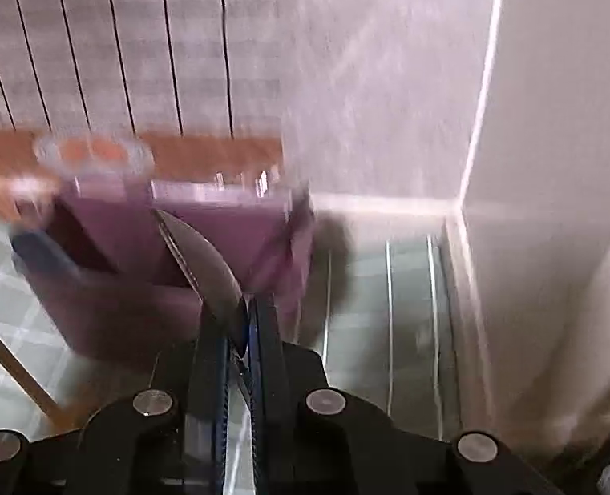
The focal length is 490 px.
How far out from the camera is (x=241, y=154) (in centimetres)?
38.0

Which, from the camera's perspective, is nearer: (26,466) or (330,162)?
(26,466)

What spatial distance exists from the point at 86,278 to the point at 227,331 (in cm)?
20.2

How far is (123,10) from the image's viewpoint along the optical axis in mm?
299

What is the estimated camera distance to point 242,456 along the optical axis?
1.001ft

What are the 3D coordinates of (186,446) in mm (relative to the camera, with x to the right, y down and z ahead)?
(-18, 33, 74)

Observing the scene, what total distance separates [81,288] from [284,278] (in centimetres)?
12.4

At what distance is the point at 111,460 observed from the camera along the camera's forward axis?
0.212ft

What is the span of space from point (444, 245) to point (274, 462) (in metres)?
0.344

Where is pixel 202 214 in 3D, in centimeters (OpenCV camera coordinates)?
(-7.0, -2.2, 33.3)

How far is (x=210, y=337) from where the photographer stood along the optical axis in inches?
3.97

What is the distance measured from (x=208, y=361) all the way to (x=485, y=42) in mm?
300

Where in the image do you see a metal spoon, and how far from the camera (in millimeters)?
(203, 267), 116 millimeters

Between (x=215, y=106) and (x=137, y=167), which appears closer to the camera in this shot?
(x=215, y=106)

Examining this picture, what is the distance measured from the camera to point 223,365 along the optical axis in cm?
9.3

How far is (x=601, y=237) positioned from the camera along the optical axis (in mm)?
173

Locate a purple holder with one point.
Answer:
[163, 267]

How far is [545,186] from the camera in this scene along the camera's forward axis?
232 millimetres

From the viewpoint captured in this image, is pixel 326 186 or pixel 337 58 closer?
pixel 337 58
